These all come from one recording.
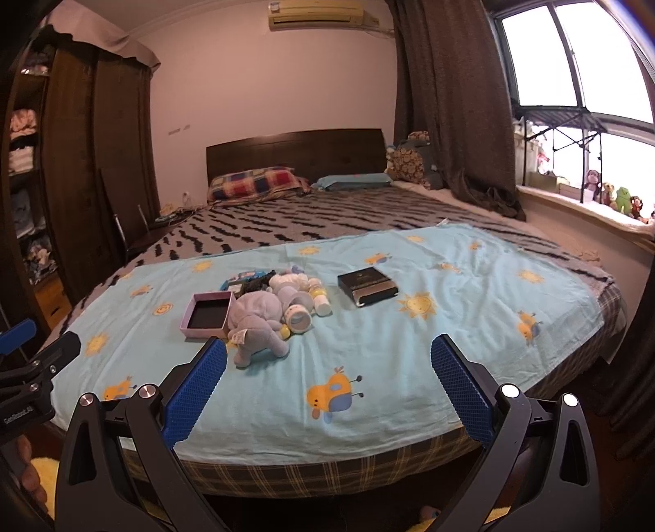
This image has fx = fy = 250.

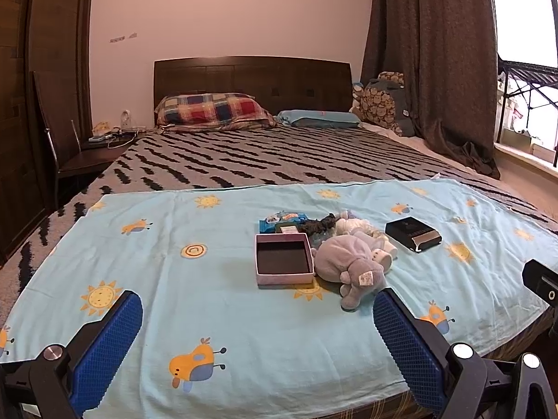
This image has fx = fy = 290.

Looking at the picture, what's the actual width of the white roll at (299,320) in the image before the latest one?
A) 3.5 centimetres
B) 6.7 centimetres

A

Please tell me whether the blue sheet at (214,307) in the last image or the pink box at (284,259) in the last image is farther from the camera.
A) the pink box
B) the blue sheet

A

